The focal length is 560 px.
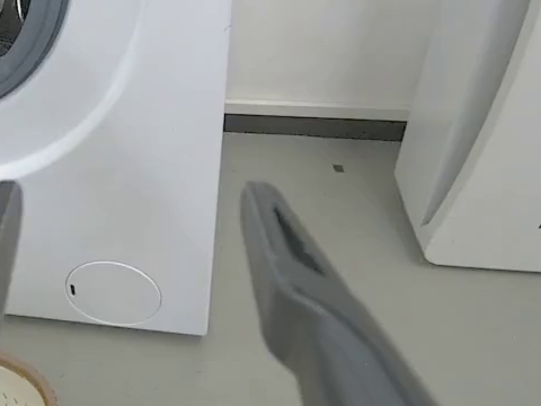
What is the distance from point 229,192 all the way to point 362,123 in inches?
11.96

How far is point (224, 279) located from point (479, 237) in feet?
1.111

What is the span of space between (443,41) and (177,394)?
1.852 ft

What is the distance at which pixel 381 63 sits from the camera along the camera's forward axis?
3.358ft

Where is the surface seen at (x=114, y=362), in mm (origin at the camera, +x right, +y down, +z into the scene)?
(-190, 199, 675)

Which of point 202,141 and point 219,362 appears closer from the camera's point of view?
point 202,141

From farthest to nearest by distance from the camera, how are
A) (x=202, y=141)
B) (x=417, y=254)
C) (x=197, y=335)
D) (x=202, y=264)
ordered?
(x=417, y=254), (x=197, y=335), (x=202, y=264), (x=202, y=141)

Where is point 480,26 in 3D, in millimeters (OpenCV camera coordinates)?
(230, -200, 689)

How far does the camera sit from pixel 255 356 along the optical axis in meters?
0.717

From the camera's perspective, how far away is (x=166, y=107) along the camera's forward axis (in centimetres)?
48.2

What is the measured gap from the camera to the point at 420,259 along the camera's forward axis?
889mm

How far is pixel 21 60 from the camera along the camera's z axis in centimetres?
46.2

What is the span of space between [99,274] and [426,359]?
0.410m

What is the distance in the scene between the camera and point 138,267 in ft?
1.999

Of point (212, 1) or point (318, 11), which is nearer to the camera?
point (212, 1)

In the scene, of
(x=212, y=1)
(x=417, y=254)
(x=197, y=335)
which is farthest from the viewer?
(x=417, y=254)

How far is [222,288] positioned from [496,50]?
43.9cm

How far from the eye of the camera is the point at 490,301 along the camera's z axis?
84.1 cm

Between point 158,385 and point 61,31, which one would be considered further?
point 158,385

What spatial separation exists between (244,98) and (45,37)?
621 mm

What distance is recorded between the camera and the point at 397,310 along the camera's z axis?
80.6 centimetres

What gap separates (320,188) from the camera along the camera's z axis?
0.998m

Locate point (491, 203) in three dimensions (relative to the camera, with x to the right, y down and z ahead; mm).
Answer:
(267, -2, 782)
